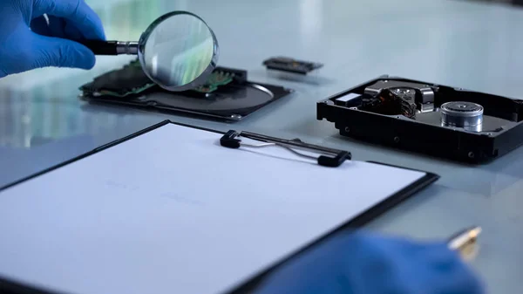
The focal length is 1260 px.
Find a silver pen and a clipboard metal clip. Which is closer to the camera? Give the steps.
Silver pen: pixel (465, 242), depth ≈ 67.2 cm
Clipboard metal clip: pixel (289, 146), depth ≈ 78.9 cm
Depths: 67.2 < 78.9
Closer to the camera: silver pen
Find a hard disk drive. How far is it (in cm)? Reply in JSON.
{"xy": [193, 101], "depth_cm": 90.9}
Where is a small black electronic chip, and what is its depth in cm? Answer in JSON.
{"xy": [291, 64], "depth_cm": 99.9}
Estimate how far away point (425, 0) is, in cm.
124.9
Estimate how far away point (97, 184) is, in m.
0.743
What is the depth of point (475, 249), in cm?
69.4
